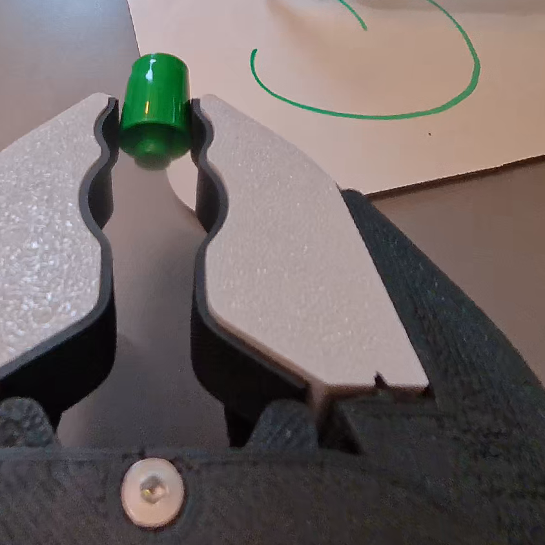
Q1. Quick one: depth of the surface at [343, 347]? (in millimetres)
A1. I'd say 76 millimetres.

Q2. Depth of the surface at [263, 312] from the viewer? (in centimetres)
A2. I'd say 7.7 centimetres.

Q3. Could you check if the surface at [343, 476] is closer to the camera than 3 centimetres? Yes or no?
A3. no

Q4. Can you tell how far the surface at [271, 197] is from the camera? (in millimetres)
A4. It's 95 millimetres away.

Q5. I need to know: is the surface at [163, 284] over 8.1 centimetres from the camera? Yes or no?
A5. yes

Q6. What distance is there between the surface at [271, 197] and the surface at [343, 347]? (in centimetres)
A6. That's roughly 3.1 centimetres.

